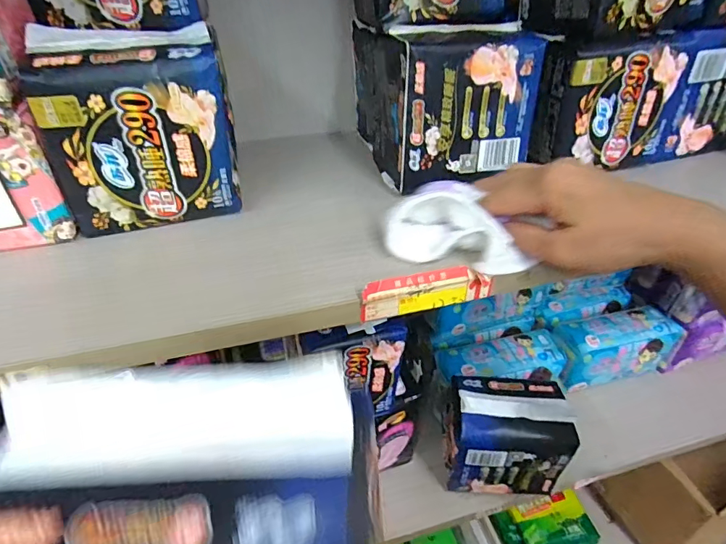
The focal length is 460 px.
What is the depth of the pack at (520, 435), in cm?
49.1
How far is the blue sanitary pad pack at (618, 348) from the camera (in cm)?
61.5
